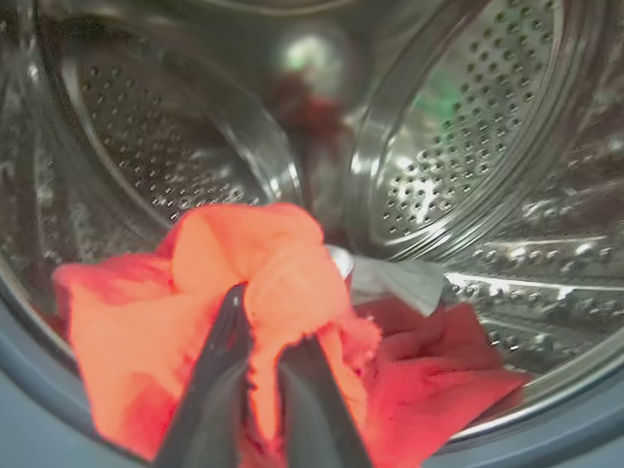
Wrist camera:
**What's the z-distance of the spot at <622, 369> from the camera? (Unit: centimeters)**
19.7 cm.

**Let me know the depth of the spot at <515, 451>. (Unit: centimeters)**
21.0 cm.

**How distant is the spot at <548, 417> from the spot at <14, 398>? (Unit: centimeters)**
23.8 cm.

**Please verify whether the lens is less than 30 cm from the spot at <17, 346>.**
Yes.

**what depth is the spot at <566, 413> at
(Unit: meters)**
0.205 m.

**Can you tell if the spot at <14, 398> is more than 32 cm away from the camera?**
No.

